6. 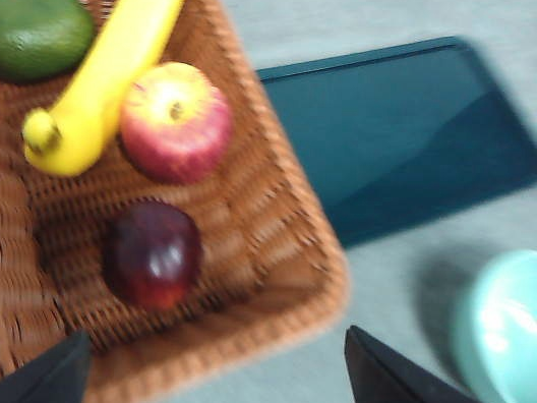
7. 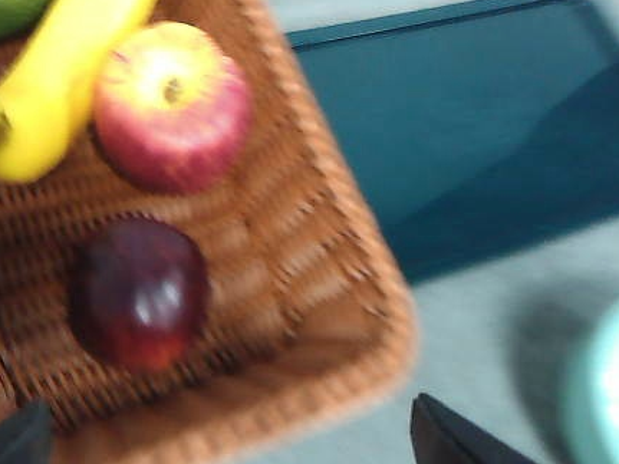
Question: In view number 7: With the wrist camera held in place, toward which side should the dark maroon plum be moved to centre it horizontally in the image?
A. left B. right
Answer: B

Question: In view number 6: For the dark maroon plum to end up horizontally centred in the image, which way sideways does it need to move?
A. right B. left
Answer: A

